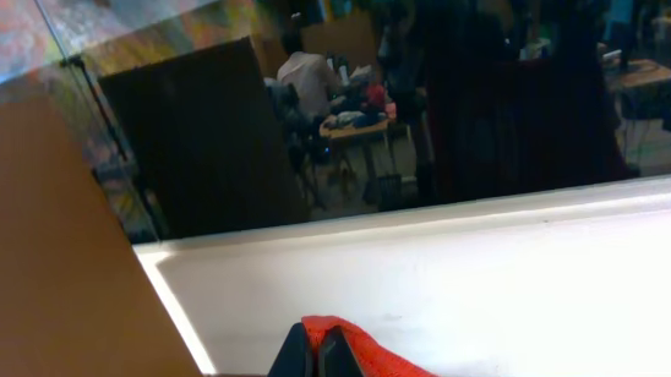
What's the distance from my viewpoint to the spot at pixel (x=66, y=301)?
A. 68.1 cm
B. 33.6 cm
A. 68.1 cm
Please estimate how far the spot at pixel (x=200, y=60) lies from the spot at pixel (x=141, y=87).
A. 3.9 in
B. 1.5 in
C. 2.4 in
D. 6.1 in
D. 6.1 in
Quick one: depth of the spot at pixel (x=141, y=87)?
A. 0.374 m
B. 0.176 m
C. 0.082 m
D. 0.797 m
D. 0.797 m
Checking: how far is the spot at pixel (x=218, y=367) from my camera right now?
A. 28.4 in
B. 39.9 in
B. 39.9 in
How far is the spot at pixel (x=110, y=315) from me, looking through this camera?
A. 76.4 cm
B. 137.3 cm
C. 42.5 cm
A. 76.4 cm
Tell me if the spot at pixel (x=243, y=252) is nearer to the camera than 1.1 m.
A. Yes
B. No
A. Yes
